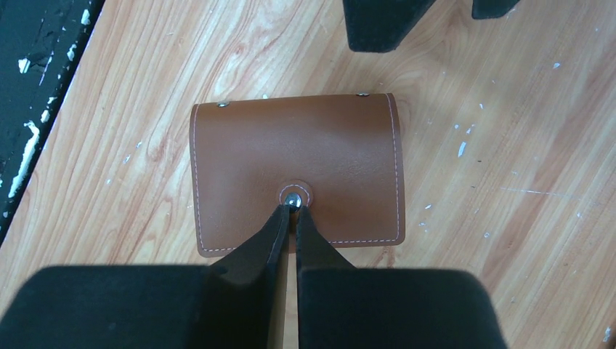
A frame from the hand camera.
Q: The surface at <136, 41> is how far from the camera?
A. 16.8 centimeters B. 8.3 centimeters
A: A. 16.8 centimeters
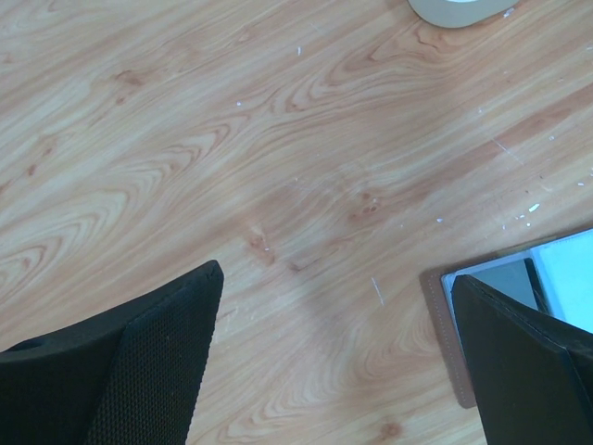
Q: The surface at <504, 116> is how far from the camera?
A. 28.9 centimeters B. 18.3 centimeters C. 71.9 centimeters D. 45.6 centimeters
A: A. 28.9 centimeters
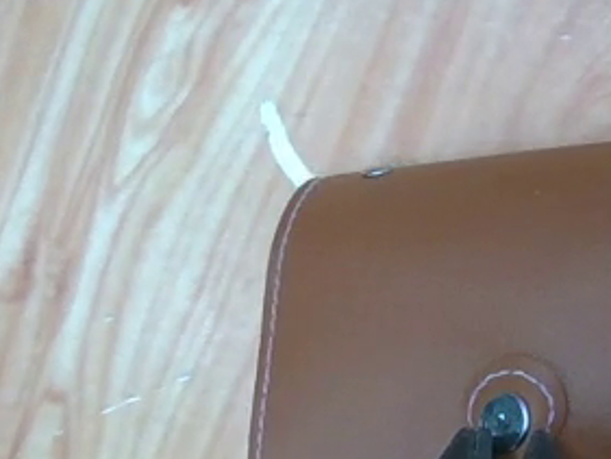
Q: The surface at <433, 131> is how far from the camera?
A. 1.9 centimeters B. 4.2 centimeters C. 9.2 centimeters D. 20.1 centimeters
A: D. 20.1 centimeters
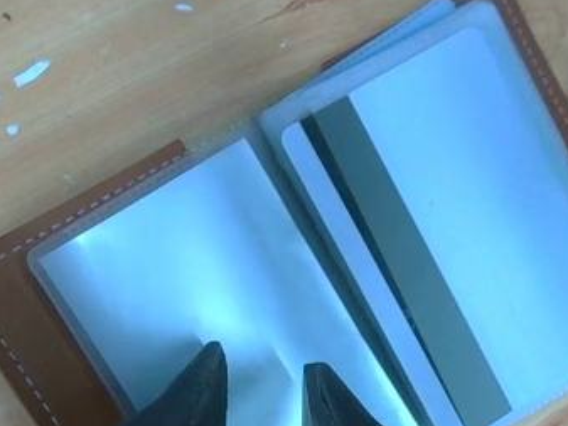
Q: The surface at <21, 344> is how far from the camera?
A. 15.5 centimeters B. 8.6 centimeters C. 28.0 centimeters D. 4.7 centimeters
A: A. 15.5 centimeters
